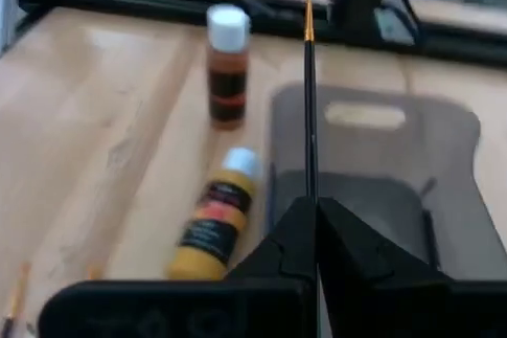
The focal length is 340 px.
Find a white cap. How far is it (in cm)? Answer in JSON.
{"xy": [228, 20], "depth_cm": 23.7}
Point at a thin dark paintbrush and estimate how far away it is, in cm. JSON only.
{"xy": [21, 287], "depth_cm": 19.9}
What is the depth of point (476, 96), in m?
0.381
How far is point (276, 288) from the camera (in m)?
0.035
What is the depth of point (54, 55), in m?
0.345
